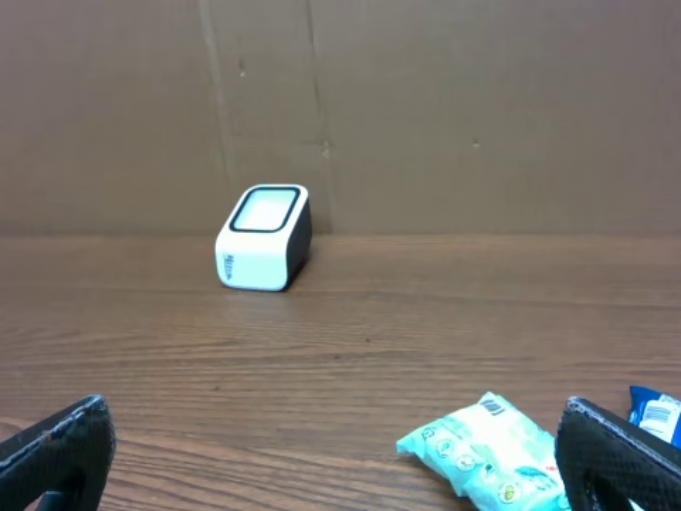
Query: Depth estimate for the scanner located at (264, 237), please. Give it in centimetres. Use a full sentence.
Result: Seen from the camera, the scanner located at (264, 237) lies at a depth of 51.0 cm.
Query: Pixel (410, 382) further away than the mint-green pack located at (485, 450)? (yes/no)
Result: Yes
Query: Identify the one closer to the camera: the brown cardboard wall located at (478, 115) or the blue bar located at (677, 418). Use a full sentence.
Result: The brown cardboard wall located at (478, 115) and the blue bar located at (677, 418) differ in depth, and the closer of them is the blue bar.
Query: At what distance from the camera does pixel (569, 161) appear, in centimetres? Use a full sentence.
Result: From where the picture was taken, pixel (569, 161) is about 54.9 cm away.
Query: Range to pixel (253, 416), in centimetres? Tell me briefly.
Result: The distance from the camera to pixel (253, 416) is 35.1 cm.
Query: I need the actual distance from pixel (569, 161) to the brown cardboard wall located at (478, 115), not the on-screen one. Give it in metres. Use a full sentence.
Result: Pixel (569, 161) and the brown cardboard wall located at (478, 115) sit about 0.120 m from each other.
